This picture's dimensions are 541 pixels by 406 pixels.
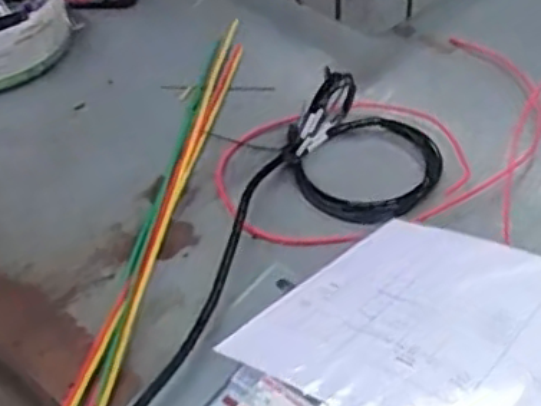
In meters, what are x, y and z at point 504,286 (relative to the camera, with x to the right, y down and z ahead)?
(0.168, 0.061, 0.572)

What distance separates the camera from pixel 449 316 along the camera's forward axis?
549mm

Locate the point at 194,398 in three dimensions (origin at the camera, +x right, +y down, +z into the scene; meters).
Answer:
(-0.048, 0.134, 0.599)

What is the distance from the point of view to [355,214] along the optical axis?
2.370ft

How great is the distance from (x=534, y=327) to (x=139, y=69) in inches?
19.88

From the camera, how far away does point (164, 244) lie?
697 millimetres

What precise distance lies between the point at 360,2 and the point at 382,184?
0.27 metres

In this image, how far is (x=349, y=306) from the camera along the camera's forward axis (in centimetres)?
56.7

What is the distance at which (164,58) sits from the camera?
2.861 feet

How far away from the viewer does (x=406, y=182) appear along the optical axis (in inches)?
28.90

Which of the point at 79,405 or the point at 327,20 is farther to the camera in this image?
the point at 327,20

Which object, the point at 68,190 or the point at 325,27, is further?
the point at 325,27

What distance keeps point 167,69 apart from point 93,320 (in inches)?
11.90

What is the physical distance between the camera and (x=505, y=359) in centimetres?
51.6

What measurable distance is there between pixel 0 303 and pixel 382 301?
295mm

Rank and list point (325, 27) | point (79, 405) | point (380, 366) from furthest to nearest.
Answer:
point (325, 27)
point (79, 405)
point (380, 366)

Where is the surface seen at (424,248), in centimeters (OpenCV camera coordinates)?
(11.8, 3.6, 61.8)

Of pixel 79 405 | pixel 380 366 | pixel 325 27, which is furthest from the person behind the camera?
pixel 325 27

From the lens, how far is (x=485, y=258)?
23.66 inches

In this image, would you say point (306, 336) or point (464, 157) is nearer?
point (306, 336)

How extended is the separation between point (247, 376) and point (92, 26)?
52.2cm

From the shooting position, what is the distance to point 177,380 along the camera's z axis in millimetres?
601

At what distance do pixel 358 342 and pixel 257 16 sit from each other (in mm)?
526
